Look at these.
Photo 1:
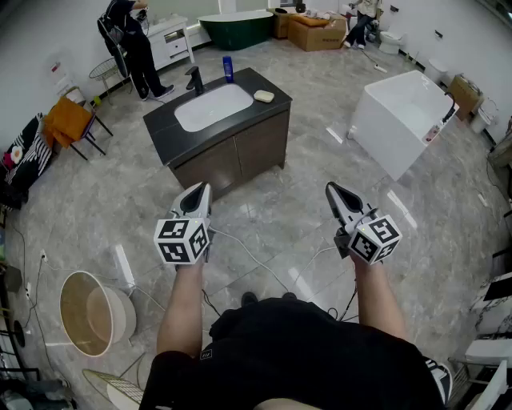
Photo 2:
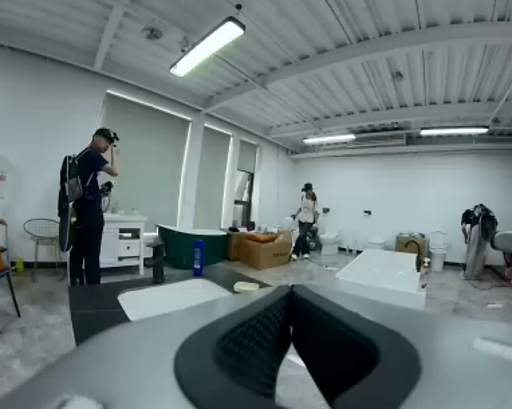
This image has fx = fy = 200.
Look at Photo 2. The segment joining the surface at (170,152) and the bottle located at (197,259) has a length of 9.9 feet.
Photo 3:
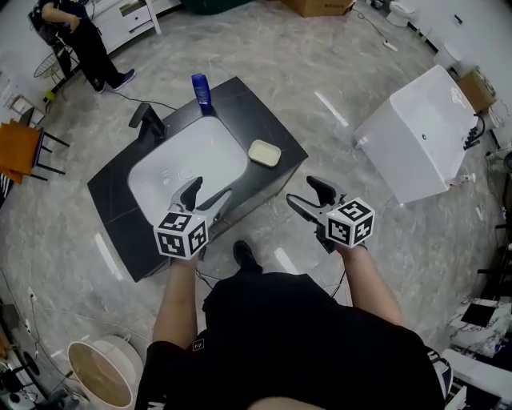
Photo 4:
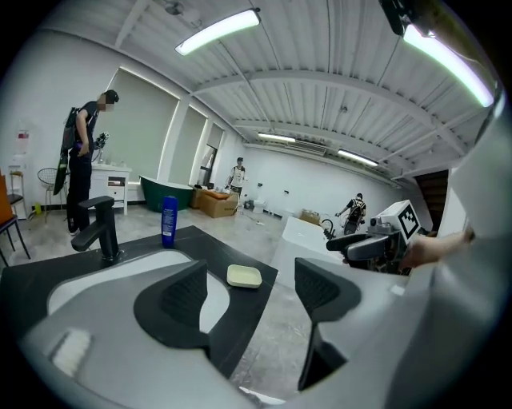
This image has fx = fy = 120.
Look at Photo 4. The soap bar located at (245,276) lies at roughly 1.1 feet from the camera.
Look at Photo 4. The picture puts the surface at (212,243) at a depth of 1.7 feet.
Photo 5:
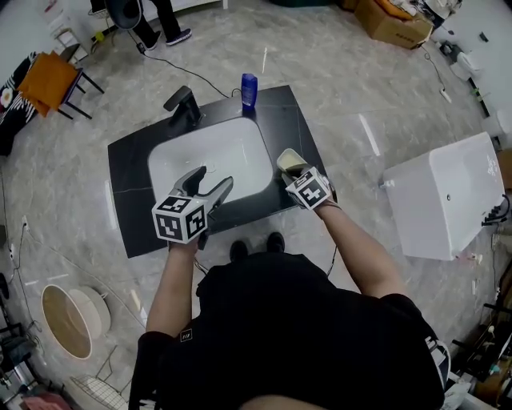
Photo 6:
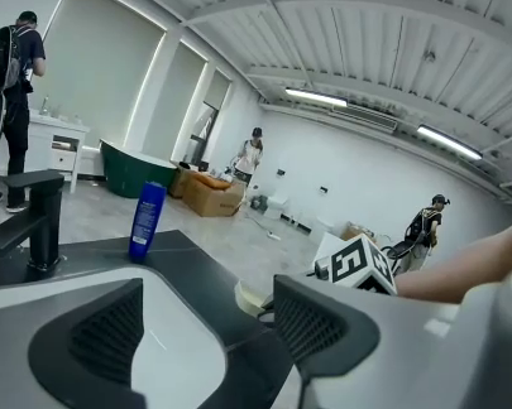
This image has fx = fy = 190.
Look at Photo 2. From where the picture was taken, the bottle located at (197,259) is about 3.5 feet away.
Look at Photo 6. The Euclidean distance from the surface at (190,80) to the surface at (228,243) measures 9.6 feet.
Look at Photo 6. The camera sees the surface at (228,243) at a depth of 7.8 feet.
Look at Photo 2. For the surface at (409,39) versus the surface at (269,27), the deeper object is the surface at (269,27).
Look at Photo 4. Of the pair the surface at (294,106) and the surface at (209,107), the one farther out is the surface at (209,107).
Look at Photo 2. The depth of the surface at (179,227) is 12.2 feet.
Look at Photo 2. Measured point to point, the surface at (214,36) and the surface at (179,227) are 10.2 feet apart.
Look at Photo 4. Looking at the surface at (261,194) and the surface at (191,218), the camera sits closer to the surface at (191,218).
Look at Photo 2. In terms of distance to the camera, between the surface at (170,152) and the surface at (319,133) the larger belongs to the surface at (319,133).
